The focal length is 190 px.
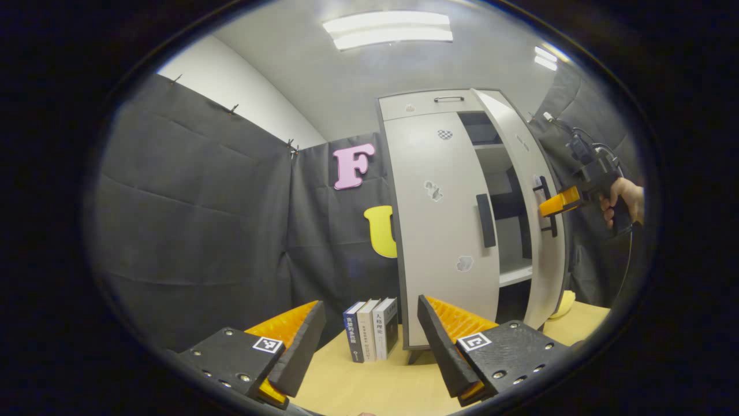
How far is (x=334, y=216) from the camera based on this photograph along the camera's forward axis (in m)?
1.20

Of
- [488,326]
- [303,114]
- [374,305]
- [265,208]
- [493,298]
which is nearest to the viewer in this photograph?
[488,326]

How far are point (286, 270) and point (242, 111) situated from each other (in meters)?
1.55

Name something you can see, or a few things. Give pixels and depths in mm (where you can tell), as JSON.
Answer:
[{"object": "pale grey shoe cabinet", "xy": [439, 104], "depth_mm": 565}, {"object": "tan table", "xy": [369, 387]}]

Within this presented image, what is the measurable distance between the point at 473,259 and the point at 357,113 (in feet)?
9.03

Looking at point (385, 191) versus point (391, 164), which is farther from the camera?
point (385, 191)

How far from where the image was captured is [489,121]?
56.3 cm

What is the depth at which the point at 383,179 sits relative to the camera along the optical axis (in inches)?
46.49

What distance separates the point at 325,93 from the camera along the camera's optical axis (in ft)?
6.43

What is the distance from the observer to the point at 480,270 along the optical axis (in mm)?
423

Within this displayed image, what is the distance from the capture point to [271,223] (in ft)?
3.43

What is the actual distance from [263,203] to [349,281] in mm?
774

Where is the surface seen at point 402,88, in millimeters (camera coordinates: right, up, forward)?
(467, 1820, 1902)

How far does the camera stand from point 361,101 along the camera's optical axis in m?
2.19

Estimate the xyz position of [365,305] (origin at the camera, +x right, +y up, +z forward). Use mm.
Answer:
(-8, -426, 638)

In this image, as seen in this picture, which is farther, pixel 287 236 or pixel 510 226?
pixel 287 236

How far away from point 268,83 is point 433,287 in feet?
8.48

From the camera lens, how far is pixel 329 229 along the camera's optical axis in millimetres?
1185
